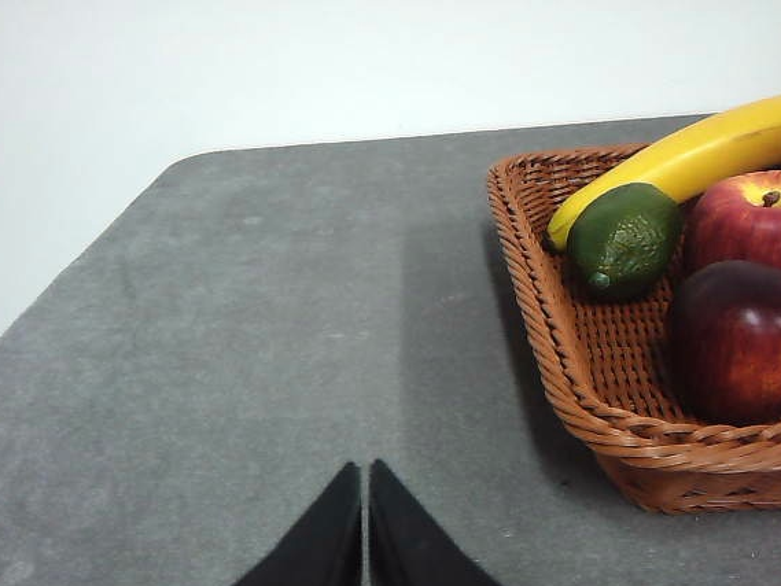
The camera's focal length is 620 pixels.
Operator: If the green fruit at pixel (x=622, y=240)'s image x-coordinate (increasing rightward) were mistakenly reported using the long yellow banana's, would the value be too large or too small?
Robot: Too large.
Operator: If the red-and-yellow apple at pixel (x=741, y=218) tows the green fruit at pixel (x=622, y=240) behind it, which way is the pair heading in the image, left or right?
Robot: Right.
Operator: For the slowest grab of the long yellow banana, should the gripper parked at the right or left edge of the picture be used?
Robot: Left.
